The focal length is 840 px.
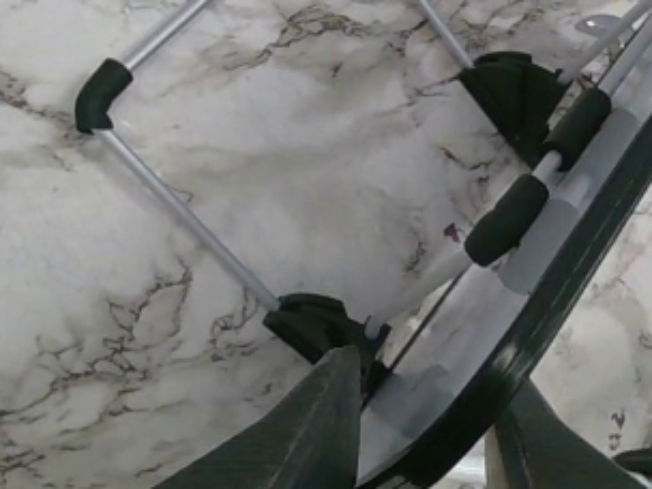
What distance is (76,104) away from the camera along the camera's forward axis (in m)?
0.29

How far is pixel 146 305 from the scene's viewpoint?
0.977ft

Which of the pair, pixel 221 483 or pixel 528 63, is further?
pixel 528 63

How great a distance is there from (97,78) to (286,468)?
0.23 m

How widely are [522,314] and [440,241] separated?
252 mm

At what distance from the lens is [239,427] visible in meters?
0.31

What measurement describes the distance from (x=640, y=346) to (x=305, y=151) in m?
0.21

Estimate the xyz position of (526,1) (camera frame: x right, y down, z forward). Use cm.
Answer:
(9.9, -12.0, 40.6)

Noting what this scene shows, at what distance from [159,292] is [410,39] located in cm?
15.7

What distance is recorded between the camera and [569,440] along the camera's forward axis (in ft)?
0.32

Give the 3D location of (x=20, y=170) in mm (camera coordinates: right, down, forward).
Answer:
(-95, -23, 284)

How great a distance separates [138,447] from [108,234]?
0.07 m

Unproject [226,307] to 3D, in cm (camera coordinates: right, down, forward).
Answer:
(-3.5, 2.3, 31.1)

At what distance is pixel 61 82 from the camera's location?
29.3 cm

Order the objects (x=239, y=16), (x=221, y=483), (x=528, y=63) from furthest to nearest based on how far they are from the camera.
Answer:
1. (x=528, y=63)
2. (x=239, y=16)
3. (x=221, y=483)

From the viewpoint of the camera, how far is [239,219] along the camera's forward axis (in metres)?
0.32

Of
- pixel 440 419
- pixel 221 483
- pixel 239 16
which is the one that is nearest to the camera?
pixel 221 483

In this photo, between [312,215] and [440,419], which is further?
[312,215]

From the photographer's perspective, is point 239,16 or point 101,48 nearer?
point 101,48

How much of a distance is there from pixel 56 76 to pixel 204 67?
5.1 centimetres

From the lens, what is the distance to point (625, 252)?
421mm

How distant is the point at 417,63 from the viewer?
14.50 inches

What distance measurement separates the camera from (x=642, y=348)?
41.9 cm
